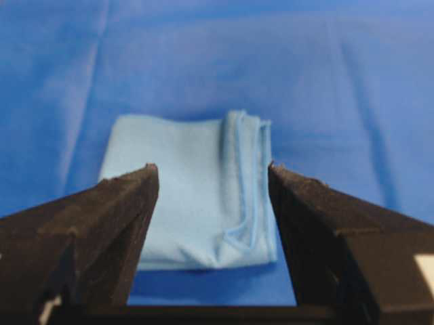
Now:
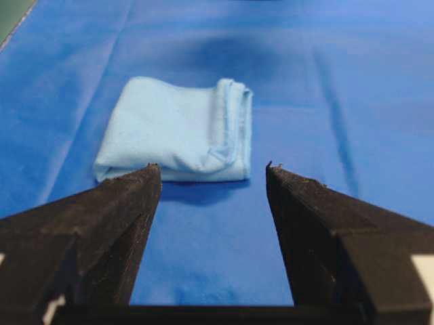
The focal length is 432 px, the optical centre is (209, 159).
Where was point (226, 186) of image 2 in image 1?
[248, 273]
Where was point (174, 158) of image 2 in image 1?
[180, 251]
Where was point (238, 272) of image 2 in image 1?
out of view
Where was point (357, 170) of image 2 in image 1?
hidden
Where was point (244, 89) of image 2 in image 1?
[260, 123]
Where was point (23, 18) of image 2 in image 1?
out of view
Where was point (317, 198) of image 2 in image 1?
on the gripper
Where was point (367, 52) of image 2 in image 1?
[407, 46]
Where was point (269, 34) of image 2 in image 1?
[282, 28]
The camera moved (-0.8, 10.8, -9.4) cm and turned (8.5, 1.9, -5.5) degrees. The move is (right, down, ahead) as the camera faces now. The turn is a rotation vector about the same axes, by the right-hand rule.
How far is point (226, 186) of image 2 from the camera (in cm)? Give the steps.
Same point in image 1: (248, 273)
Lens distortion: small
With the camera's turn undone = (248, 273) rotated by (-8.5, -1.9, 5.5) degrees = (220, 347)
Disparity in y = 347 - 186 = 161 px
Pixels from centre = 347 - 159 = 188 px
Depth = (focal length * move down - pixels from centre * move ahead) / disparity = (432 * 10.8 - 188 * (-9.4)) / 161 = (4665.6 - (-1767.2)) / 161 = 6432.8 / 161 = 40.0 cm
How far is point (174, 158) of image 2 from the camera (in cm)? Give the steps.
Same point in image 1: (180, 251)
Lens distortion: small
With the camera's turn undone = (180, 251) rotated by (-8.5, -1.9, 5.5) degrees = (152, 317)
Disparity in y = 317 - 158 = 159 px
Pixels from centre = 317 - 159 = 158 px
Depth = (focal length * move down - pixels from centre * move ahead) / disparity = (432 * 10.8 - 158 * (-9.4)) / 159 = (4665.6 - (-1485.2)) / 159 = 6150.8 / 159 = 38.7 cm
